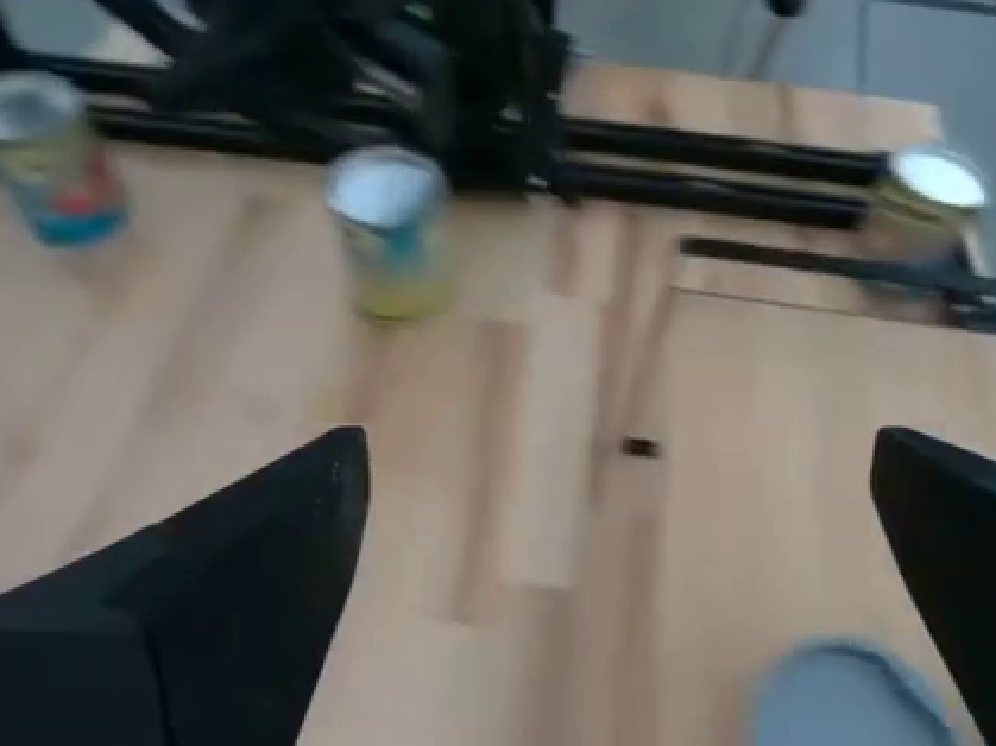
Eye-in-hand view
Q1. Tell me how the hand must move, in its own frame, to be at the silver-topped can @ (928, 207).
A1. right 0.220 meters, down 0.047 meters, forward 0.387 meters

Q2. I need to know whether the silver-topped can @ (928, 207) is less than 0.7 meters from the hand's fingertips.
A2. yes

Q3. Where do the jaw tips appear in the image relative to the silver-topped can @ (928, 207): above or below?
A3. below

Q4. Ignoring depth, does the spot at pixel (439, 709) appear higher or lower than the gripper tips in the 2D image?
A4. lower

